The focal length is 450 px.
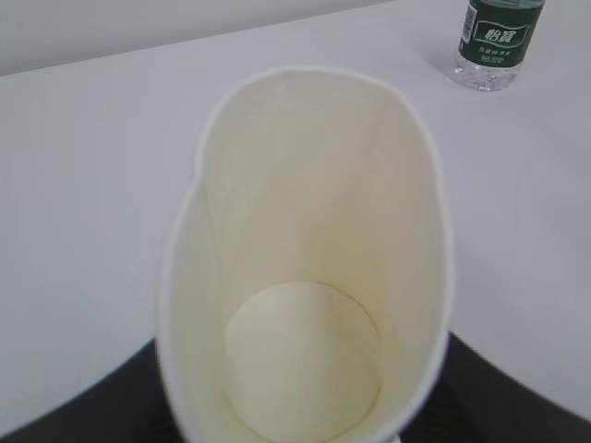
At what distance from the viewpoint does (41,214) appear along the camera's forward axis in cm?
32.6

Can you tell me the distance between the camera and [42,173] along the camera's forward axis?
1.168 ft

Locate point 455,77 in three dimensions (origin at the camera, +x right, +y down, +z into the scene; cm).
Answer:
(15.7, -12.7, 44.9)

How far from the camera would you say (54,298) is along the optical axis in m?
0.278

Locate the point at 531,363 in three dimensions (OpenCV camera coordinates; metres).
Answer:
(0.127, 0.085, 0.247)

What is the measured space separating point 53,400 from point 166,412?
0.203 m

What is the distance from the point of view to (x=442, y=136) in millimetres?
384

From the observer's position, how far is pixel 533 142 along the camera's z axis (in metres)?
0.377

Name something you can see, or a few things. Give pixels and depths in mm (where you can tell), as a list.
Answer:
- bottle (494, 41): 400 mm
- cup (305, 232)

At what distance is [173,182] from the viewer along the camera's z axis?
0.348 metres

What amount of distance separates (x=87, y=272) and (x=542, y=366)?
0.893ft

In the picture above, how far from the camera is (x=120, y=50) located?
50.6 centimetres

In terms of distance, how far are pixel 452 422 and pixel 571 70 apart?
48.4 cm

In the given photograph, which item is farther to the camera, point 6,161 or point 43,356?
point 6,161

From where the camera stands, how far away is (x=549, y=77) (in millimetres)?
445

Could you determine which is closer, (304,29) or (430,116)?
(430,116)
